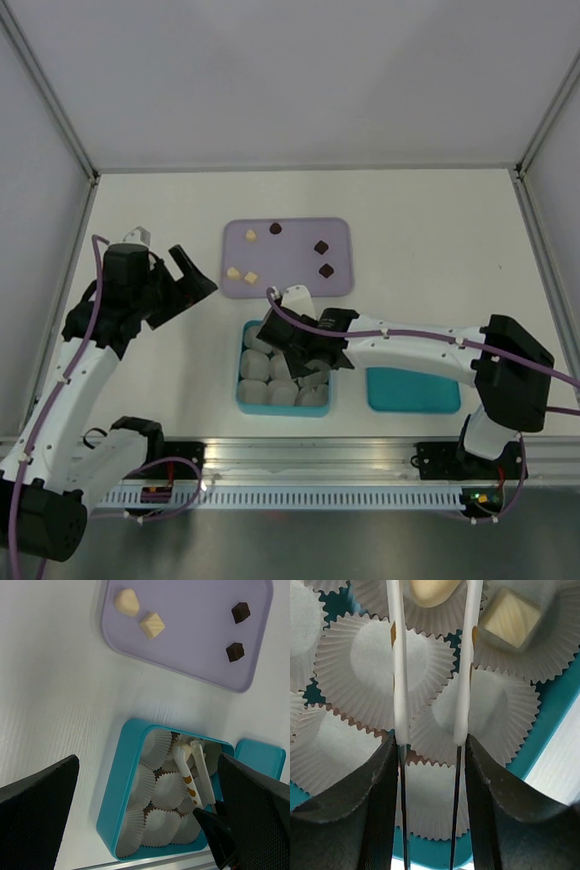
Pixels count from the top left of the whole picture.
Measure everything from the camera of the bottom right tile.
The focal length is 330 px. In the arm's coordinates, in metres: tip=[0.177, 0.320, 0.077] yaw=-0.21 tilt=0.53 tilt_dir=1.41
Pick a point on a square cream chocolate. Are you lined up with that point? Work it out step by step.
Square cream chocolate: at (510, 618)
Spot straight below the gripper: (434, 704)
Offset right in the picture ≈ 0.042 m
Offset up in the picture ≈ 0.049 m
Picture right, in the arm's axes = (cos(yaw), sin(yaw)) = (cos(-0.21), sin(-0.21)) = (0.978, -0.208)
Picture up, in the arm's axes = (-sin(yaw), cos(yaw)) = (0.208, 0.978)
Move = offset right × picture right + offset up × picture up = 0.042 × (0.978, -0.208) + 0.049 × (0.208, 0.978) = (0.051, 0.039) m
Target = tip + move = (0.177, 0.320) + (0.051, 0.039) = (0.228, 0.359) m
Distance to move = √(0.051² + 0.039²) = 0.064 m
Lined up (within 0.02 m)? 0.064 ≥ 0.02, so no
